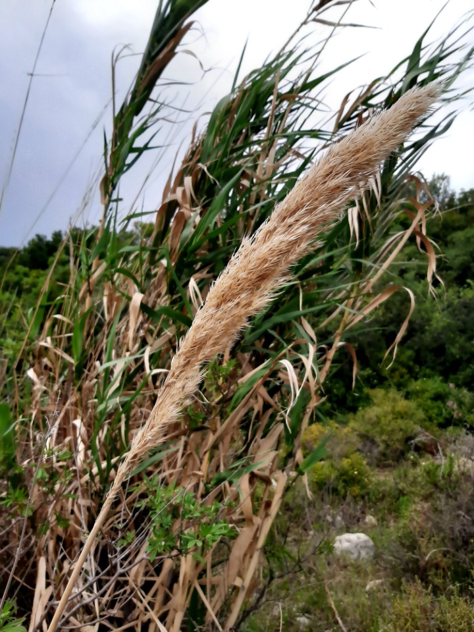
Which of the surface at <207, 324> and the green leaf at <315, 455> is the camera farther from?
the green leaf at <315, 455>

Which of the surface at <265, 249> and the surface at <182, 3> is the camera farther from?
the surface at <182, 3>

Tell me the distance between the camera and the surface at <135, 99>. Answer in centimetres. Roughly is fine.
241 centimeters

